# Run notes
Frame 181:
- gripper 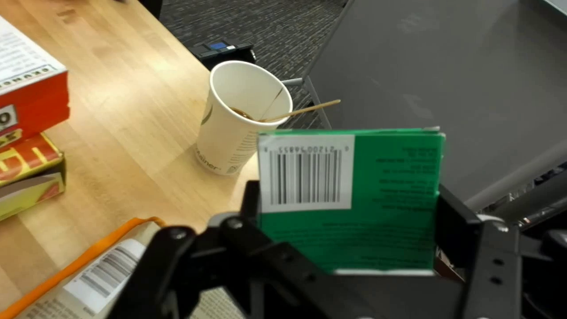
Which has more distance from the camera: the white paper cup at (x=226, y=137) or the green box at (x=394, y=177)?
My answer is the white paper cup.
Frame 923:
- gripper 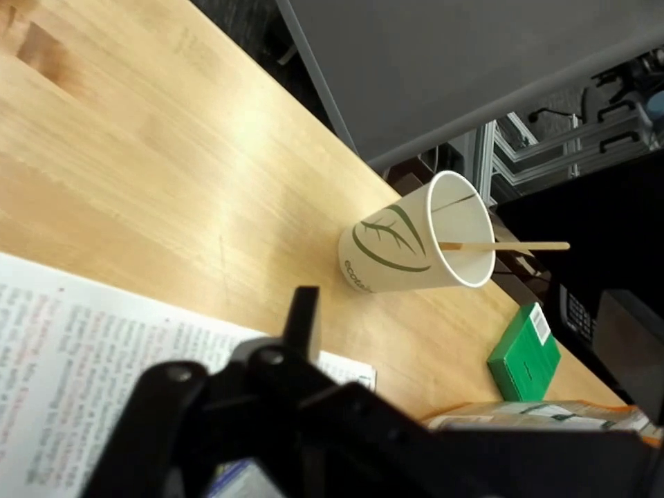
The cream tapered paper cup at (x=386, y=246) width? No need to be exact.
Probably around 74 millimeters.
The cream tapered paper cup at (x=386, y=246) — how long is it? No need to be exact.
Estimated 124 millimeters.
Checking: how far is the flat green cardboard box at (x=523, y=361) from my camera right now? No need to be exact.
Depth: 567 millimeters.
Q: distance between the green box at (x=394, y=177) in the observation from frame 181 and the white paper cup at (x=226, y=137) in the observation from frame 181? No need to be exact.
Somewhere around 205 millimeters.
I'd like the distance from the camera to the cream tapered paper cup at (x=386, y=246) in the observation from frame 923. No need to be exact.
I'd say 381 millimeters.
